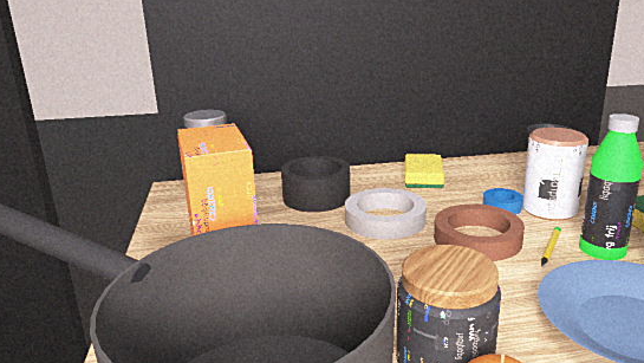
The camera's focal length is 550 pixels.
The direct distance between the pot at 235,341 and the jar at 446,313 works out to 202mm.
The direct distance between the surface at 292,238 and the sponge at 423,172 works out to 398mm.
The direct distance between the surface at 483,239 and the surface at 319,213 works out to 236mm.
